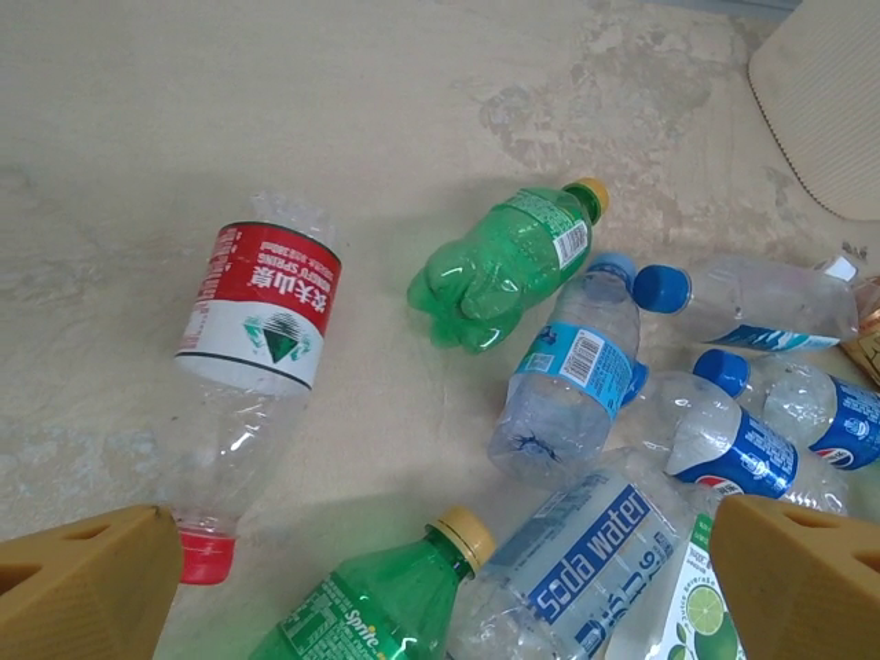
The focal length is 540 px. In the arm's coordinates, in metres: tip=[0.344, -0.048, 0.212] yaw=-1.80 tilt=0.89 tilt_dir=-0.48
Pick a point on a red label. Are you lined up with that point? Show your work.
Red label: pixel (261, 261)
Spot straight below the gripper: (321, 537)
Gap right in the image ≈ -0.043 m
Gap up in the image ≈ 0.110 m
Image right, in the arm's axes = (cos(yaw), sin(yaw)) = (cos(-1.80), sin(-1.80)) = (-0.227, -0.974)
Image up, in the arm's axes = (-sin(yaw), cos(yaw)) = (0.974, -0.227)
Move = gap right × image right + gap up × image up = -0.043 × (-0.227, -0.974) + 0.110 × (0.974, -0.227) = (0.117, 0.017) m
Goal = tip + move = (0.344, -0.048) + (0.117, 0.017) = (0.461, -0.031) m
Length of the move = √(0.117² + 0.017²) = 0.118 m
Lined up (within 0.02 m)? 0.118 ≥ 0.02, so no
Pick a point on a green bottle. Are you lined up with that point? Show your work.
Green bottle: pixel (477, 285)
Spot straight below the gripper: (321, 537)
Gap right in the image ≈ 0.060 m
Gap up in the image ≈ 0.119 m
Image right, in the arm's axes = (cos(yaw), sin(yaw)) = (cos(-1.80), sin(-1.80)) = (-0.227, -0.974)
Image up, in the arm's axes = (-sin(yaw), cos(yaw)) = (0.974, -0.227)
Move = gap right × image right + gap up × image up = 0.060 × (-0.227, -0.974) + 0.119 × (0.974, -0.227) = (0.102, -0.085) m
Goal = tip + move = (0.344, -0.048) + (0.102, -0.085) = (0.446, -0.133) m
Length of the move = √(0.102² + (-0.085)²) = 0.133 m
Lined up (within 0.02 m)? 0.133 ≥ 0.02, so no
